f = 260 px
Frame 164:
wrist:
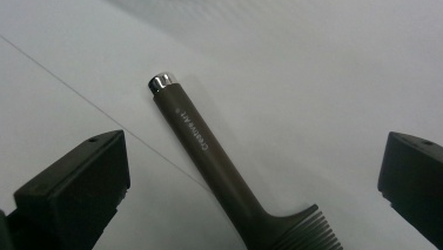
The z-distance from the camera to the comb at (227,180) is 0.144 m.
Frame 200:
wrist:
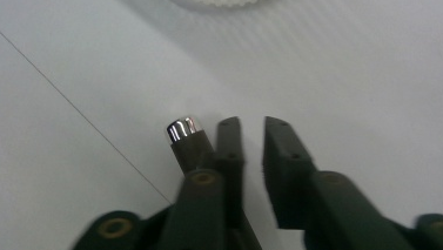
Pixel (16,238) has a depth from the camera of 0.148 m.
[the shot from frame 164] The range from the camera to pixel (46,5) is 0.198 m.
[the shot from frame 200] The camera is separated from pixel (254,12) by 0.152 m.
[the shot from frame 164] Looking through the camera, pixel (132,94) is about 0.175 m away.
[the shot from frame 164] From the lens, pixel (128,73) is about 0.178 m away.
